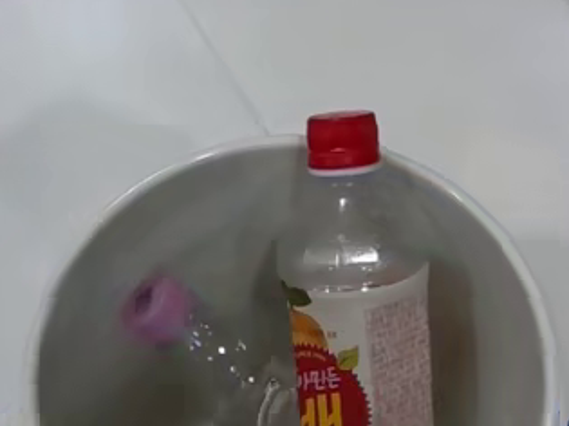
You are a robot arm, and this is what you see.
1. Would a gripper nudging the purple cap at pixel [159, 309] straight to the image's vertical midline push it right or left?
right
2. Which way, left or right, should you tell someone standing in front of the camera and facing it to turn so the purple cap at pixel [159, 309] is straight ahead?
right
